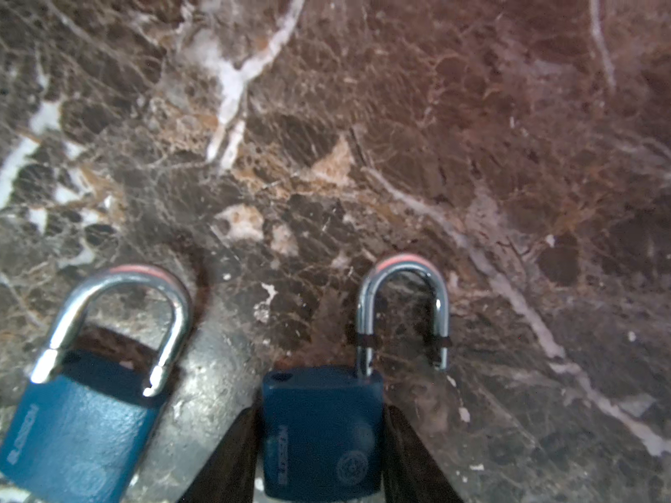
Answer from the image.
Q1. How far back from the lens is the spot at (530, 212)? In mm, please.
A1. around 103 millimetres

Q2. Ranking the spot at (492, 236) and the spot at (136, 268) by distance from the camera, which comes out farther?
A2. the spot at (492, 236)

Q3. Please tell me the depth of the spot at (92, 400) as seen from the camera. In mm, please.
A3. around 74 millimetres

